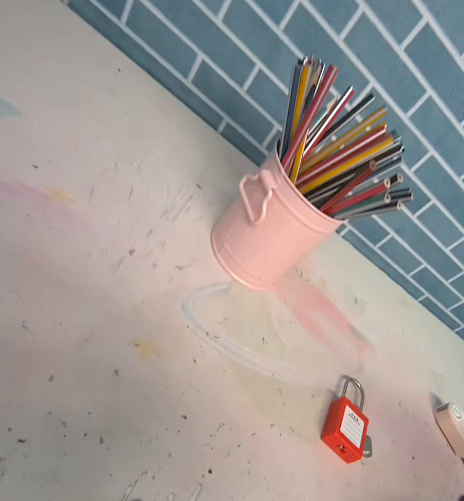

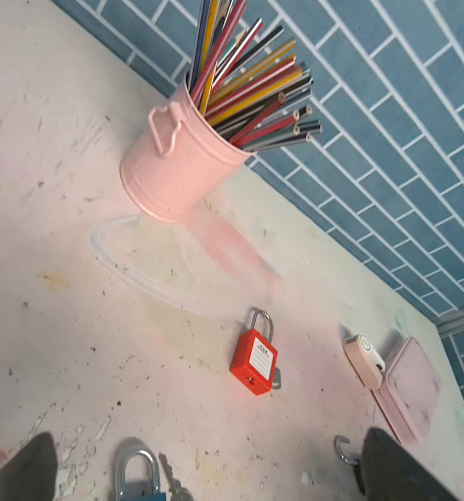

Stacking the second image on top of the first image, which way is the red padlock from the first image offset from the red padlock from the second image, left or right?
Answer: right
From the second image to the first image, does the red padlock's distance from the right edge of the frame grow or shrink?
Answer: shrink
